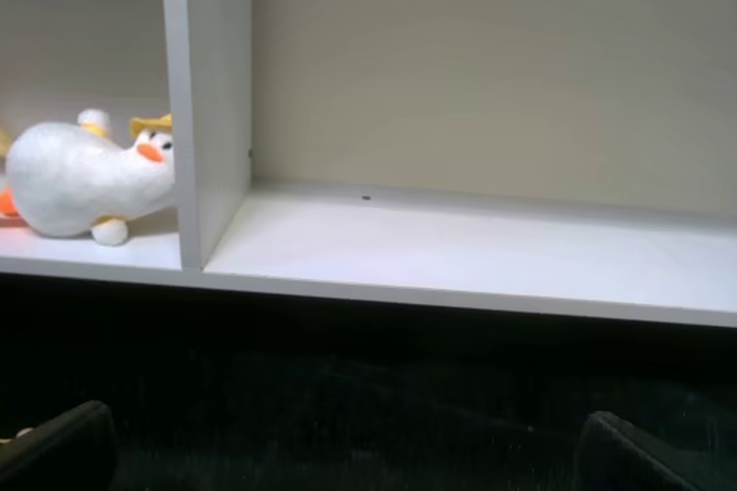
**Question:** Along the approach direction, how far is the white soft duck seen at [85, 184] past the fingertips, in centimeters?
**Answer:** 24.3 cm

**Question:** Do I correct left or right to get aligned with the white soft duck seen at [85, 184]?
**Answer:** Left

